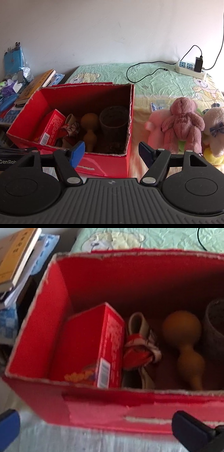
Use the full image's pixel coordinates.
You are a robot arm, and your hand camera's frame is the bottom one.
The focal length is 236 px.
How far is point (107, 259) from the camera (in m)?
0.28
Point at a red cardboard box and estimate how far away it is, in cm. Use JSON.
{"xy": [155, 414], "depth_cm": 20.2}
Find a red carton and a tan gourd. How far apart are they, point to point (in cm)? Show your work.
Red carton: at (91, 347), depth ≈ 27.1 cm
Tan gourd: at (185, 341), depth ≈ 29.4 cm
Offset across the image ≈ 12.2 cm
Depth offset = 29.4 - 27.1 = 2.3 cm
Distance = sqrt(offset across the image^2 + depth offset^2) = sqrt(12.2^2 + 2.3^2) = 12.4 cm
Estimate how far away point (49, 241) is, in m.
0.60
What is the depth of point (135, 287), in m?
0.32
